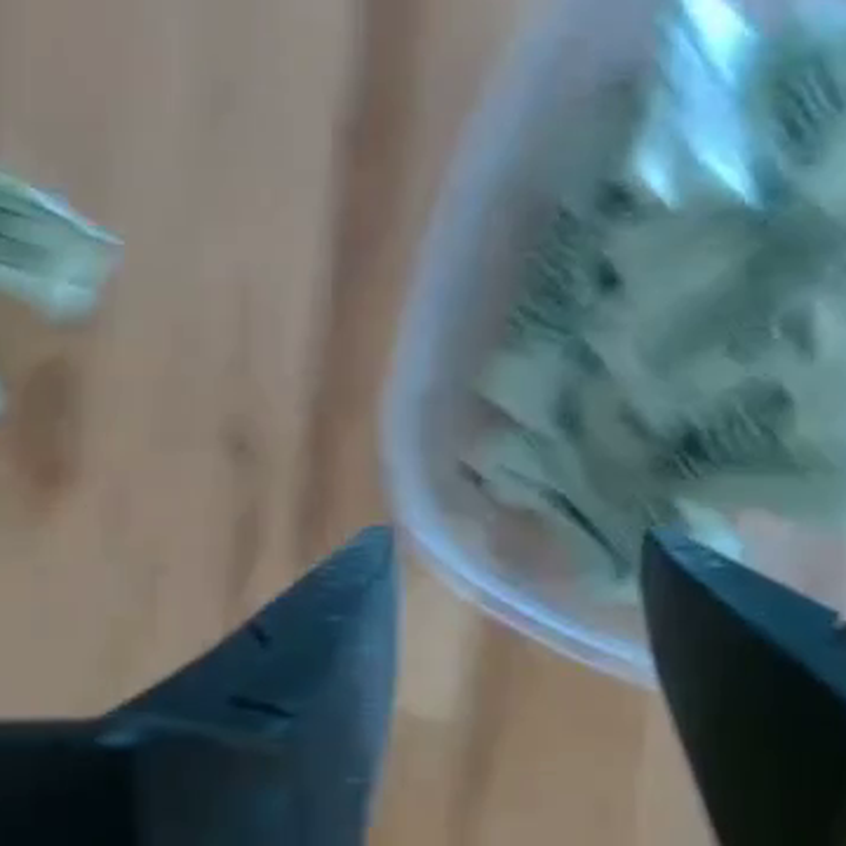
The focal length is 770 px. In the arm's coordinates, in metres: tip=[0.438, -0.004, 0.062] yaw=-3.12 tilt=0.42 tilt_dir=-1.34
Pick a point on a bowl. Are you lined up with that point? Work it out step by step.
Bowl: pixel (468, 565)
Where the gripper would land: (528, 521)
Error right in the picture: about -0.014 m
Error up in the picture: about -0.010 m
Picture right, in the arm's axes = (cos(yaw), sin(yaw)) = (cos(-3.12), sin(-3.12)) = (-1.000, -0.022)
Picture up, in the arm's axes = (-sin(yaw), cos(yaw)) = (0.022, -1.000)
Move = error right * picture right + error up * picture up = -0.014 * (-1.000, -0.022) + (-0.010) * (0.022, -1.000) = (0.014, 0.010) m
Target = tip + move = (0.438, -0.004) + (0.014, 0.010) = (0.452, 0.006) m
Distance to move = sqrt(0.014^2 + 0.010^2) = 0.017 m
Lined up (within 0.02 m)? 0.017 < 0.02, so yes
